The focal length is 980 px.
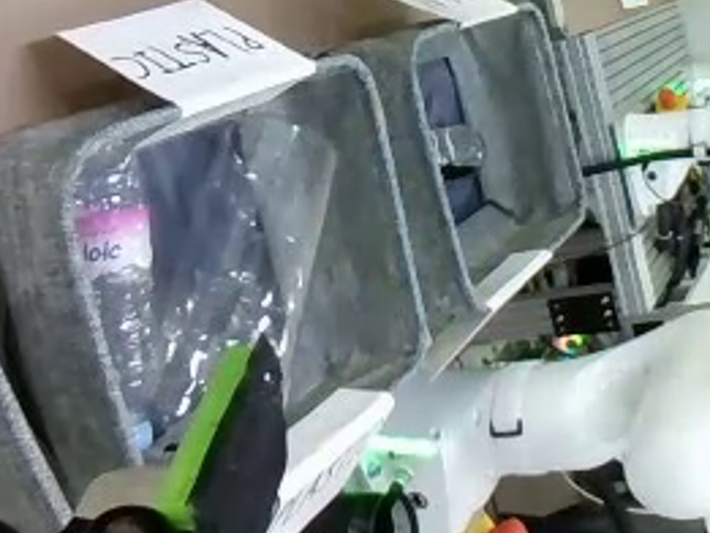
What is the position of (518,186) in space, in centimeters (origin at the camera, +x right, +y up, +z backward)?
(15.5, 7.6, -92.4)

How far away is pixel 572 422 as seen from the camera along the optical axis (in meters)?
0.858

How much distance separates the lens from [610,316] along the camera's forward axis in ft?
6.214

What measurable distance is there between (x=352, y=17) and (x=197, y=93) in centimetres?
36.6

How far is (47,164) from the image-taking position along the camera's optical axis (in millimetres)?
424

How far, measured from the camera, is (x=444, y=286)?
69.1 cm

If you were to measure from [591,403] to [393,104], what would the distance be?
0.345 meters

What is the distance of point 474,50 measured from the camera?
892mm

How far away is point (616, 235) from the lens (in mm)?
1820

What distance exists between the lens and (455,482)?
92.0cm

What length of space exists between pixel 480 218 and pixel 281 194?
28.2 cm

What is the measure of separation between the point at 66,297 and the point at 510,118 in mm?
582

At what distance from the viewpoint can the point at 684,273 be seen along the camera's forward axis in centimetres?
207.2

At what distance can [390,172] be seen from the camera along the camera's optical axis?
648 mm

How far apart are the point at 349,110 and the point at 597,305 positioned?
1353 mm

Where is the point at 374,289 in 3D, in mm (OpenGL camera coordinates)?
(12, -16, -672)

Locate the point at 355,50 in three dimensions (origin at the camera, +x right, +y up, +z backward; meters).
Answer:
(-0.002, 0.148, -0.663)
